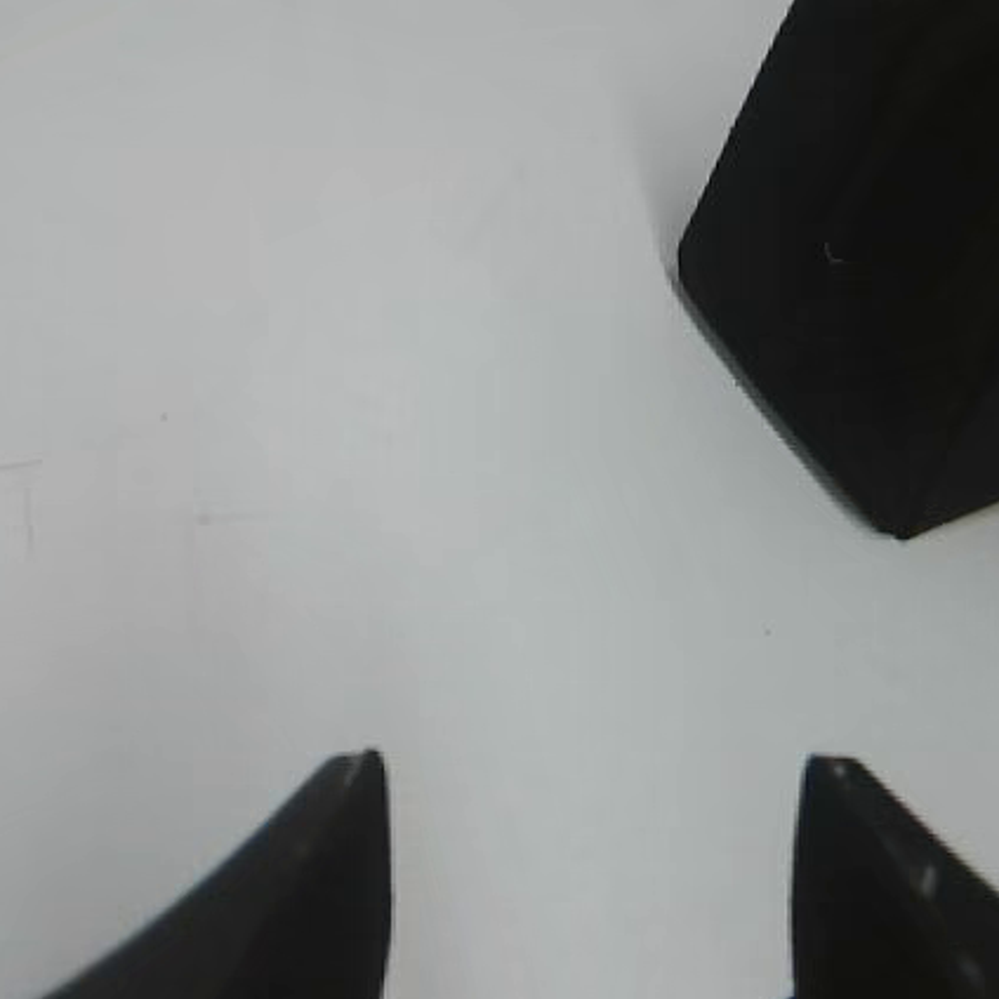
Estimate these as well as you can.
In the plane normal to the approach direction, the tool must move to align with the bag near 924,281 by 108 millimetres right and 17 millimetres up.
The bag near 924,281 lies ahead of the gripper tips, along the gripper axis, by 275 millimetres.
